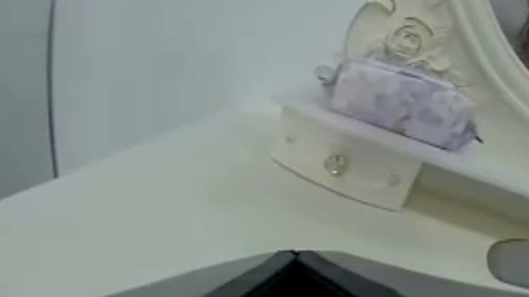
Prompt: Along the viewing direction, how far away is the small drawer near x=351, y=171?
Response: ~32 cm

